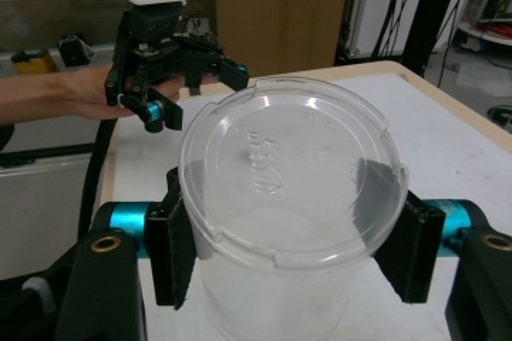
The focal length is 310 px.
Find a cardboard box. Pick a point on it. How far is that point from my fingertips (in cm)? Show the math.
Where the fingertips would meet: pixel (271, 188), depth ≈ 11.2 cm
Cardboard box: pixel (278, 33), depth ≈ 178.2 cm
Ahead = object depth − fingertip depth = 178.2 − 11.2 = 167.0 cm
Right of the fingertips ≈ 17.0 cm
Down from the fingertips ≈ -79.7 cm
Total distance = √(ahead² + right² + down²) = √(167.0² + 17.0² + (-79.7)²) = 185.8 cm
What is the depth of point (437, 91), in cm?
57.6
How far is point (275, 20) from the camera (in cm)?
172.6
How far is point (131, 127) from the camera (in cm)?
46.4
